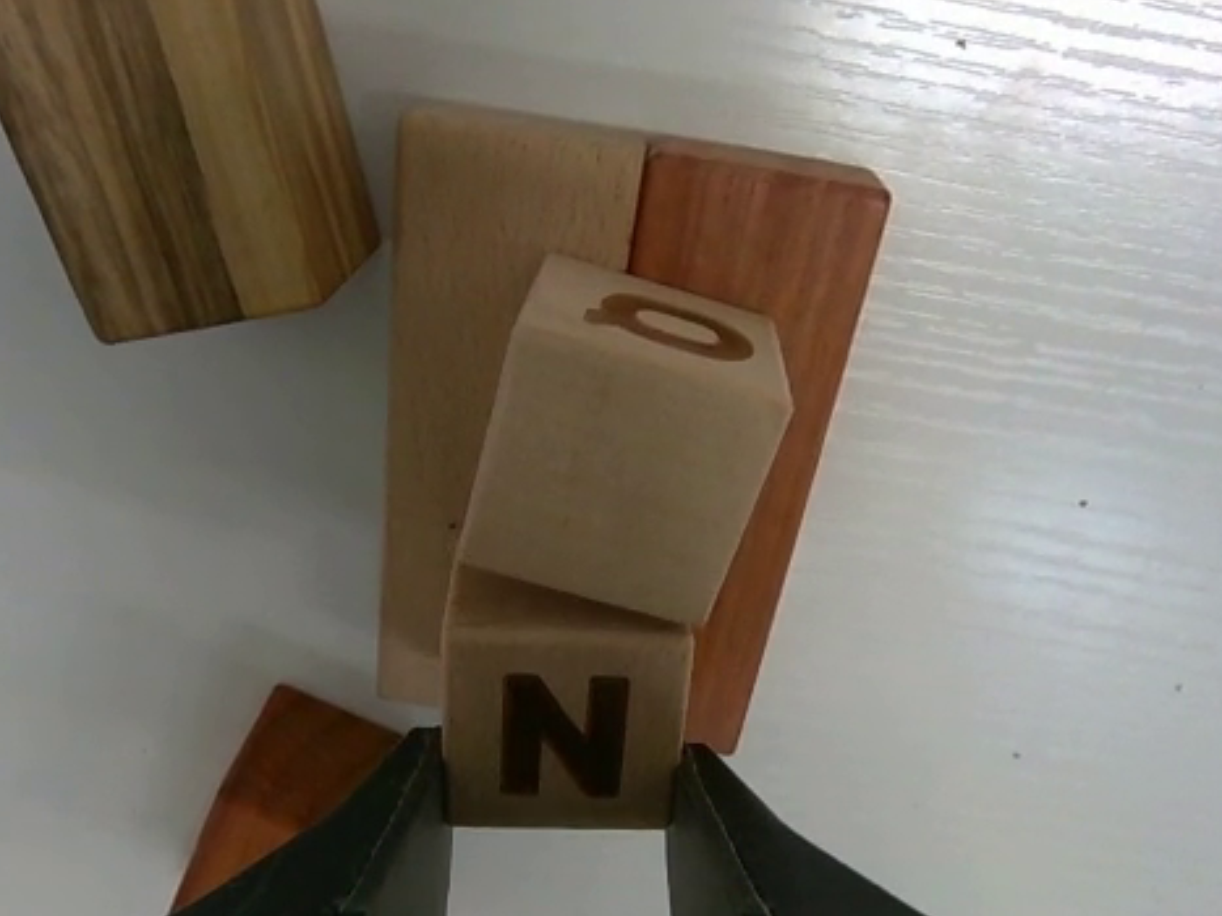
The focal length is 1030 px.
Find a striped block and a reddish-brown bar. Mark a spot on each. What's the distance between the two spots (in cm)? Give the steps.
Striped block: pixel (163, 121), depth ≈ 10.9 cm
Reddish-brown bar: pixel (778, 304), depth ≈ 12.9 cm
Gap across the image ≈ 7.1 cm
Depth gap = 12.9 − 10.9 = 2.0 cm
Distance = √(gap across the image² + depth gap²) = √(7.1² + 2.0²) = 7.4 cm
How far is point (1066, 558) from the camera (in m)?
0.159
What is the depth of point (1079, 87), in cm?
12.5
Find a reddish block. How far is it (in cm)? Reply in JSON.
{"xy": [281, 789], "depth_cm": 16.8}
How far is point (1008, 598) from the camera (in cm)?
16.4
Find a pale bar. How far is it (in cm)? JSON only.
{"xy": [490, 252], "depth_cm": 12.8}
